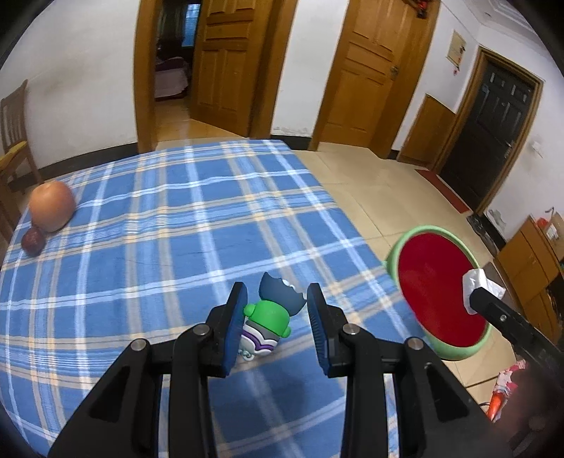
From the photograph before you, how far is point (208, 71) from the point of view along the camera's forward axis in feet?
4.85

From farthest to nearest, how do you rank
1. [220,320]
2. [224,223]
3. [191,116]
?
[191,116] > [224,223] > [220,320]

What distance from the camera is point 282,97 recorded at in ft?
4.29

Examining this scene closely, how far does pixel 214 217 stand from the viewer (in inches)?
9.65

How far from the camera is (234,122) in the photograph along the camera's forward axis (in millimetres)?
1675

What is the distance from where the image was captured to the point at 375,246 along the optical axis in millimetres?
1087

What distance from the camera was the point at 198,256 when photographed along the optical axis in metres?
0.21

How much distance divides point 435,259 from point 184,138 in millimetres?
1860

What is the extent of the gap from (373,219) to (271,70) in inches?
46.20

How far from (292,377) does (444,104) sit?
2.88m

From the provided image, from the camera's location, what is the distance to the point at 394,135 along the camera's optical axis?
5.987 feet

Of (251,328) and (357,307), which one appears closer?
(251,328)

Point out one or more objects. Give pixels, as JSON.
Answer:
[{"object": "dark fruit", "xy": [32, 240]}, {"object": "apple", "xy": [51, 206]}]

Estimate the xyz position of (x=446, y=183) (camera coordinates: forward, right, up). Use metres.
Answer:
(2.164, 2.189, 0.654)

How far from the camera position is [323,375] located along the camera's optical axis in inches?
5.84

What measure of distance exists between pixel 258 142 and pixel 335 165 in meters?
1.39

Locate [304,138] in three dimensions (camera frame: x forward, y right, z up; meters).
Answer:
(1.629, 0.199, 0.761)

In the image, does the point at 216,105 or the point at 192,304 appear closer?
the point at 192,304
